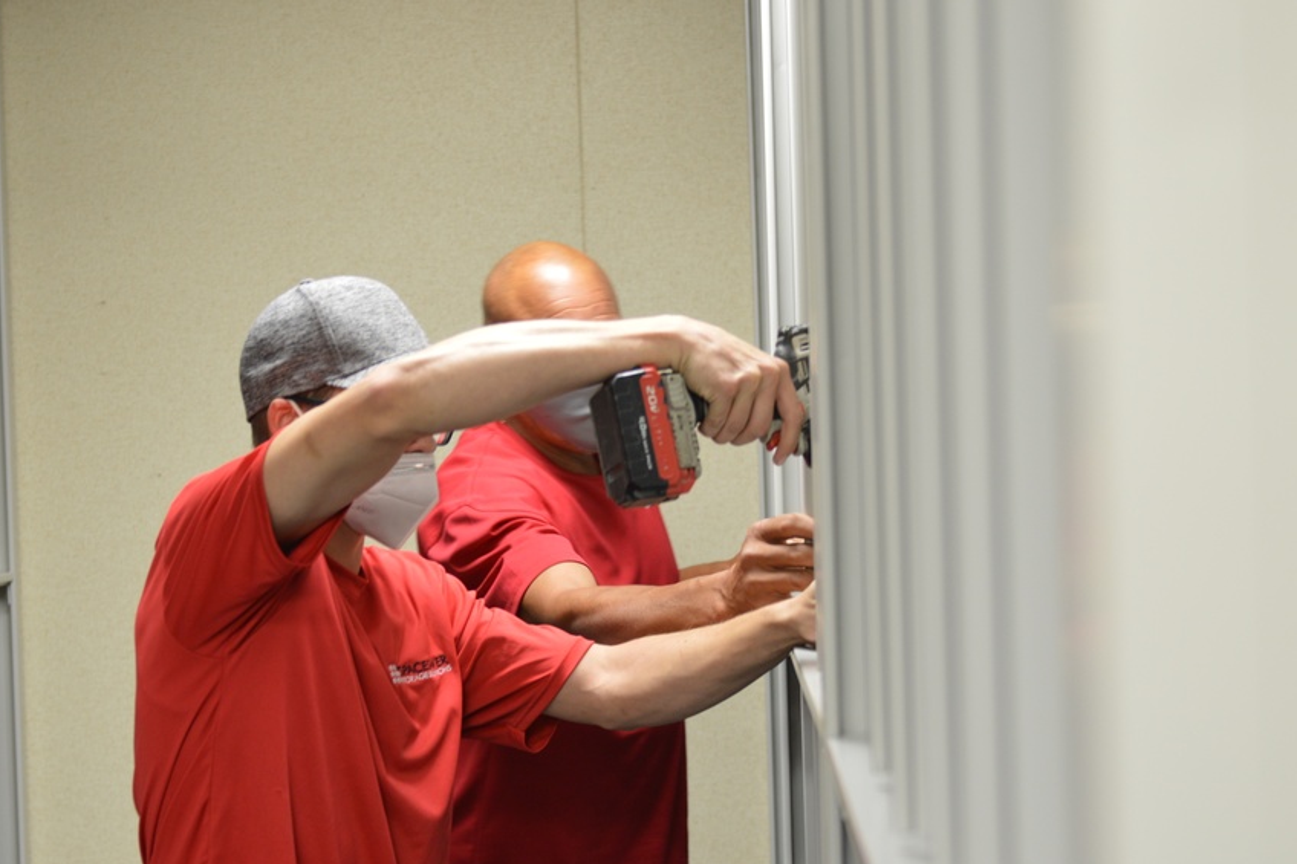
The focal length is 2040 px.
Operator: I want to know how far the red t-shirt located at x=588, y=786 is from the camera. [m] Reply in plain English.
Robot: 2.71 metres or so.
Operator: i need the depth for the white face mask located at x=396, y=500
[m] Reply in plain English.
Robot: It's roughly 2.32 metres from the lens.
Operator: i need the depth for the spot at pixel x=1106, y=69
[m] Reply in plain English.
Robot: Around 1.06 metres.
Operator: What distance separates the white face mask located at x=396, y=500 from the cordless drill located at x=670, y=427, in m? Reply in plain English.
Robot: My estimate is 0.42 metres.
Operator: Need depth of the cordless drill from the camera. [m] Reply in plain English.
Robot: Approximately 2.04 metres.
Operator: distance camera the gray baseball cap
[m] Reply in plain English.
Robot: I'd estimate 2.23 metres.
